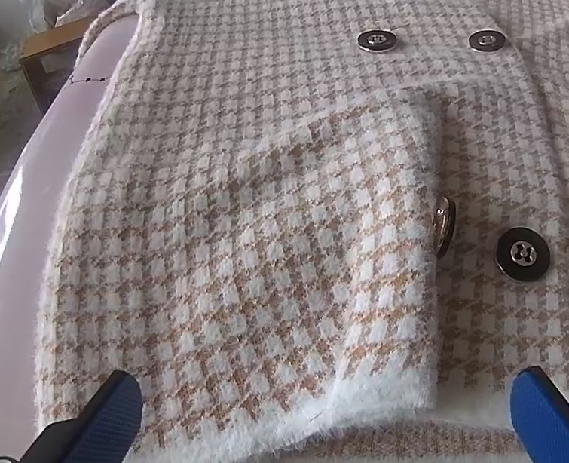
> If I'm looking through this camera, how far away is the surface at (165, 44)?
30.9cm
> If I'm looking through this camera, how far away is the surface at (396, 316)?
16.5cm
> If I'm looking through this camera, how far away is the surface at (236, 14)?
34.0cm
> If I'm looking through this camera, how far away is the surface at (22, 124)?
109.9cm
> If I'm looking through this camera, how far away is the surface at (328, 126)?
23.4cm
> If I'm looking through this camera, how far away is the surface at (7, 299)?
22.6cm
